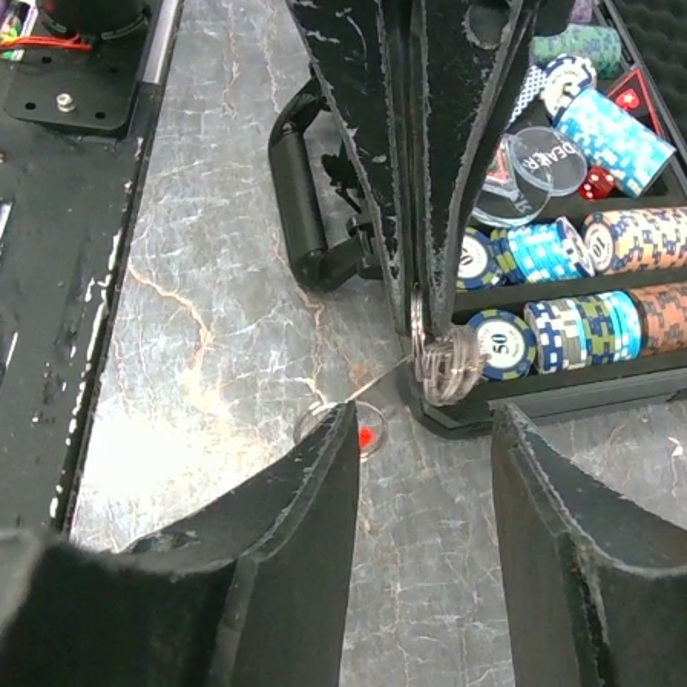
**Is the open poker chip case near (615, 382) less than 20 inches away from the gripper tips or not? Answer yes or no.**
Yes.

